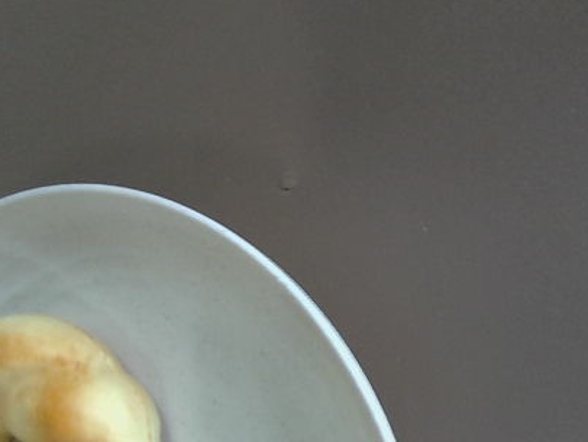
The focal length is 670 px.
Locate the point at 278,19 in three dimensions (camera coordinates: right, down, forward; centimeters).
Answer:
(-0.5, -6.4, 21.5)

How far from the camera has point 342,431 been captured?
0.187m

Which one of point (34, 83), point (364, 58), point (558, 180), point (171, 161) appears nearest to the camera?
point (558, 180)

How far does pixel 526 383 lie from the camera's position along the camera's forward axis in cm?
18.3

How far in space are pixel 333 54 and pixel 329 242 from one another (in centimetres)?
5.8

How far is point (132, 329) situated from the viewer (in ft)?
0.676

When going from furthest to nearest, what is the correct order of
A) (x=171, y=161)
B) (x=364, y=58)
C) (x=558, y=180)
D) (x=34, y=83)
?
1. (x=34, y=83)
2. (x=171, y=161)
3. (x=364, y=58)
4. (x=558, y=180)

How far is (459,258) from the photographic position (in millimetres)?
191

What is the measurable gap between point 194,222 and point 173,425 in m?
0.061

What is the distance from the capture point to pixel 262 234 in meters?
0.212

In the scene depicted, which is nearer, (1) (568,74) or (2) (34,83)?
(1) (568,74)

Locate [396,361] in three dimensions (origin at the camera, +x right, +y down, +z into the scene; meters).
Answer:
(0.030, 0.042, 0.195)

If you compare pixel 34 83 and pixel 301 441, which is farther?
pixel 34 83

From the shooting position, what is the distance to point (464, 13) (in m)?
0.194

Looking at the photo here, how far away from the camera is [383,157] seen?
20.1 cm

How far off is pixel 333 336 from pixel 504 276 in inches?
2.05

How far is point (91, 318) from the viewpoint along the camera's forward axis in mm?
210

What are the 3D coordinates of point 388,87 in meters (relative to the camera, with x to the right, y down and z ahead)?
(0.029, -0.040, 0.201)

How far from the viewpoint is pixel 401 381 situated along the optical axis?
0.194 m

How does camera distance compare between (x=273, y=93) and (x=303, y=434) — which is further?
(x=273, y=93)

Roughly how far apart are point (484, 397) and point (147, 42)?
0.516 ft

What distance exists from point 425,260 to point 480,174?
0.097 feet

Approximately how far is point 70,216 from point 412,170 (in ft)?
0.330
